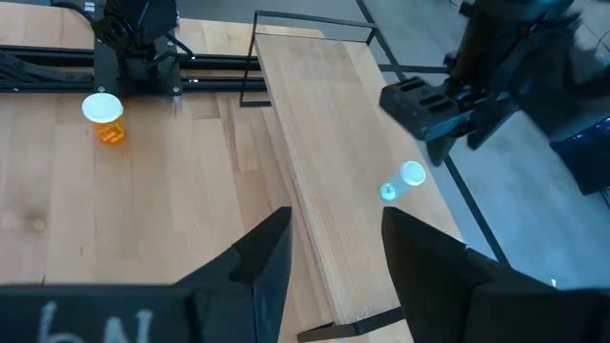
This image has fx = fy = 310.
If a crop box centered on the bottle located at (410, 177) were slid until it was centered on the white cap located at (102, 108), would it slide right or left? Format: JSON

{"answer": "left"}

To approach the bottle located at (410, 177) from its side facing toward the gripper, should you come in from the right or left, in the camera's view? Format: JSON

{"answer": "left"}

Counting pixel columns from the left edge, does the white cap located at (102, 108) come after the middle column? Format: JSON

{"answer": "no"}

